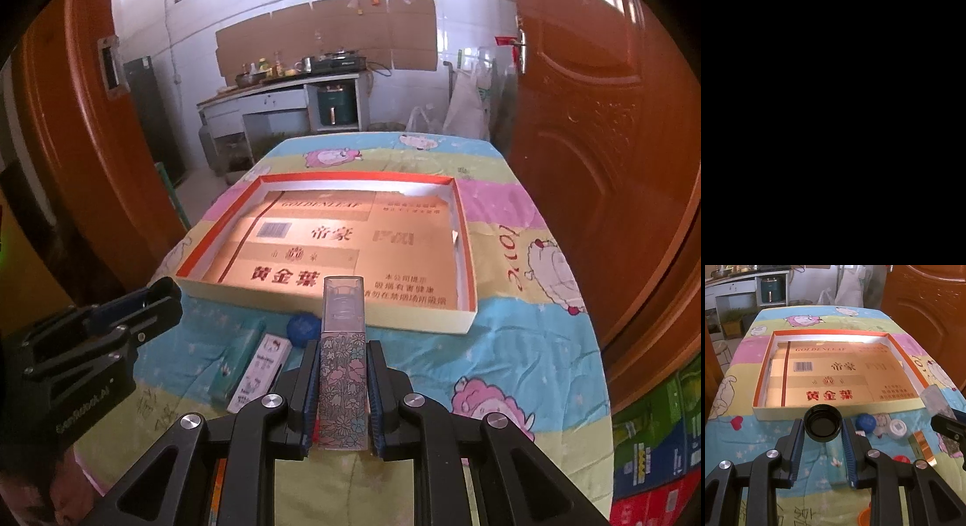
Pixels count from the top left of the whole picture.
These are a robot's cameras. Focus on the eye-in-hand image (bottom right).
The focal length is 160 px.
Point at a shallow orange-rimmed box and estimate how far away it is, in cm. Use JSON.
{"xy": [908, 358], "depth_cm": 31.6}
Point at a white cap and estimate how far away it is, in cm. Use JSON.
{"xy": [897, 428], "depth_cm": 20.9}
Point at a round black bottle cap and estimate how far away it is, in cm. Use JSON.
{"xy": [822, 428], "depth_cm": 12.3}
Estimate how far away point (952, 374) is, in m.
0.533
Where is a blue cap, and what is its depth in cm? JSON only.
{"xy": [865, 422], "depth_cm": 21.6}
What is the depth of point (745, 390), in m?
0.256
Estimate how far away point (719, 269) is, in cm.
136.5
